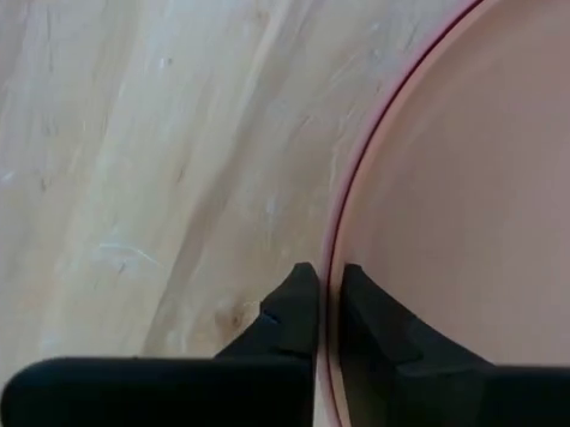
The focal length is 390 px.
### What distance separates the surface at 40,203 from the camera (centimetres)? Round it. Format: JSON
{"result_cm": 15}

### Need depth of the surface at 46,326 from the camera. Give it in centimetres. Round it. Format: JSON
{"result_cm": 15}

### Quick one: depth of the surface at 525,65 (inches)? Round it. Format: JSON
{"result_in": 4}

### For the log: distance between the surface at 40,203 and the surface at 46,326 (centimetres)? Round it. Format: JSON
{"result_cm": 5}

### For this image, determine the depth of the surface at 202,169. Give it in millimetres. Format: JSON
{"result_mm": 141}

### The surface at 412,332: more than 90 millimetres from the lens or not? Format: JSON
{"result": false}

